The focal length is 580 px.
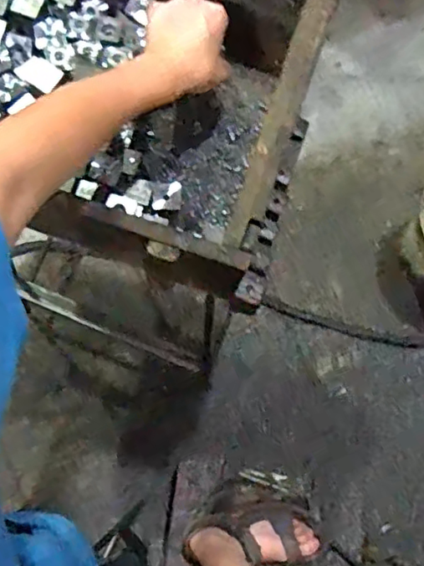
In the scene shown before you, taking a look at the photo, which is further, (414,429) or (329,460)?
(414,429)

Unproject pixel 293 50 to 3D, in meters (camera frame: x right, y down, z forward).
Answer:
(0.074, -0.214, 0.554)

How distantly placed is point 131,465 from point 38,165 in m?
0.922

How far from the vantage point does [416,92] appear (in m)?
1.591

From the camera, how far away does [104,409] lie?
1.228m

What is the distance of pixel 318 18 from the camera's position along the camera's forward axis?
0.565 metres

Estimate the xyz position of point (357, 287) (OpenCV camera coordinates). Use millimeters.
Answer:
(338, 14, 1398)

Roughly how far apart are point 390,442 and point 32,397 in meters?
0.809

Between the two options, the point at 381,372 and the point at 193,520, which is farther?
the point at 381,372

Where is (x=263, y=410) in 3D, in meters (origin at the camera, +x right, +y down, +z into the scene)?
(0.104, 0.270, 1.213)

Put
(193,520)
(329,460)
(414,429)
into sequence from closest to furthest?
(193,520) → (329,460) → (414,429)

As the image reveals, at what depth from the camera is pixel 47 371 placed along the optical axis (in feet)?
4.063

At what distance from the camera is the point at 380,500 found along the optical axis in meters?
1.276

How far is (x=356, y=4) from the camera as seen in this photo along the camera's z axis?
1659mm

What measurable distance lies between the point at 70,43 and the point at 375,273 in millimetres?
1015

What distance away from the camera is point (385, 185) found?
4.799 ft

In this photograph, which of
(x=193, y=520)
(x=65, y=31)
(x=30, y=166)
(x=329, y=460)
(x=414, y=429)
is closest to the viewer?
(x=30, y=166)

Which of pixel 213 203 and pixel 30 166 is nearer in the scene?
pixel 30 166

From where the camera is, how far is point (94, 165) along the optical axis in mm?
558

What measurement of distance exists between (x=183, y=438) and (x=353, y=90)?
3.047 ft

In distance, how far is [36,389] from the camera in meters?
1.236

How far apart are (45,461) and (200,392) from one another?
36.9 cm
